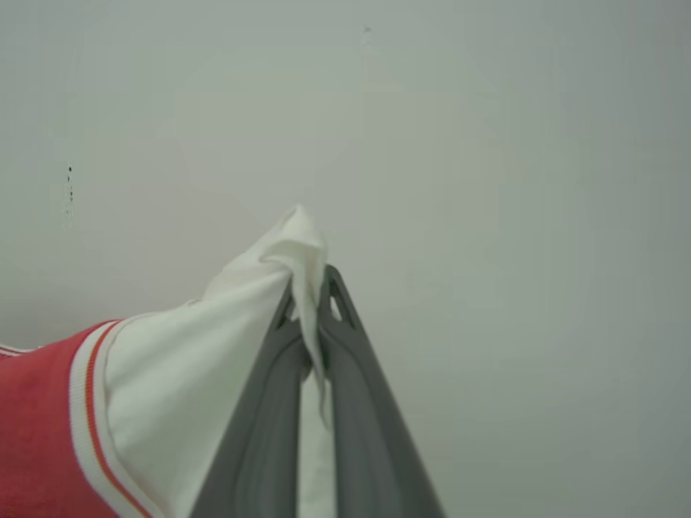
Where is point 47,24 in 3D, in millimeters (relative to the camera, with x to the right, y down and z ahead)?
(-328, -261, 342)

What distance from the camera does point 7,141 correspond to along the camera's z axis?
1.134 ft

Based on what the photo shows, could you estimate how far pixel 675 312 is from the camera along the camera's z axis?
0.341 meters

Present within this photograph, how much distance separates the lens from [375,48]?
34.3cm

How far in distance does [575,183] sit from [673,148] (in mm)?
82

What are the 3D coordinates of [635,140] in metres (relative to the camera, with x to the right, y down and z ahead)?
(0.257, -0.105, 0.324)

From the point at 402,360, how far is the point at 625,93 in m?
0.311

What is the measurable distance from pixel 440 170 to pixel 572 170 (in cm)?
11.9

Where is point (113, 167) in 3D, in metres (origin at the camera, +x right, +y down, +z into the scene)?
(-0.245, -0.097, 0.346)

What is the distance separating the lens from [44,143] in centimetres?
34.6

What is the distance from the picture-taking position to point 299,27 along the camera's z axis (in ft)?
1.117

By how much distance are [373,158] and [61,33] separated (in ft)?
1.216

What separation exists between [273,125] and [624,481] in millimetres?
490

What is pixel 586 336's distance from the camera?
1.121 ft

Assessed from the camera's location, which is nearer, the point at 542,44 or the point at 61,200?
the point at 542,44

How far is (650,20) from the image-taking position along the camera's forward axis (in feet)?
1.010

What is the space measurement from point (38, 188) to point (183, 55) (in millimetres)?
216

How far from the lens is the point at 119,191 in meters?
0.347

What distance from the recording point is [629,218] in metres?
0.340
